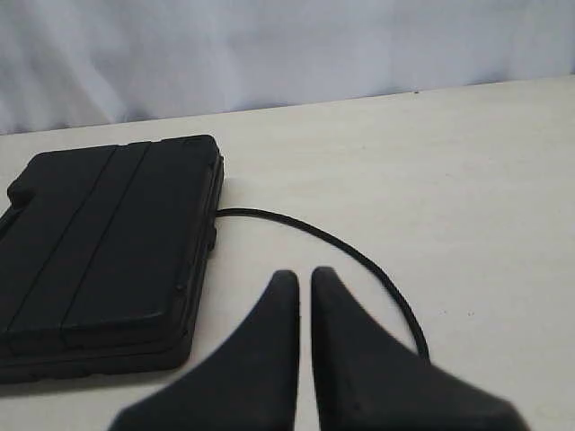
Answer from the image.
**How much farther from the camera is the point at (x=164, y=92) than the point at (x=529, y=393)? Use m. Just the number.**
0.44

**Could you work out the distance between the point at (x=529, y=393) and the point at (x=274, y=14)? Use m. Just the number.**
0.56

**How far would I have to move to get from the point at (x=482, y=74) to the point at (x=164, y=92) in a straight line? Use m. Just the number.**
0.50

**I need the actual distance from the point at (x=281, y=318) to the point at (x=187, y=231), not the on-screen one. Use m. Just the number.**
0.29

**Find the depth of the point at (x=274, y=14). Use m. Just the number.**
0.64

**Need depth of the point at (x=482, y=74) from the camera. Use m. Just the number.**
0.69

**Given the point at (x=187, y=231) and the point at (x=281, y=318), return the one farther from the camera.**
point at (x=187, y=231)

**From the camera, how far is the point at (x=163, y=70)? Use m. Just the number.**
0.70

